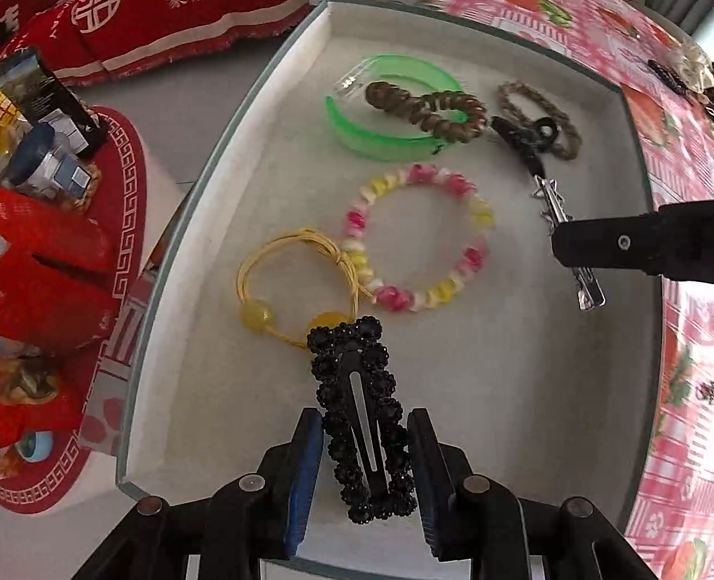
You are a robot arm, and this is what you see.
1. What's the distance from my viewpoint to the surface at (365, 540) (cm)? Leave out the unit.
11.3
2. What's the depth to the surface at (404, 518) (cm)? Leave out the unit.
11.8
3. In terms of distance to the camera, which is greater: the surface at (482, 237) or the surface at (303, 501)?
surface at (482, 237)
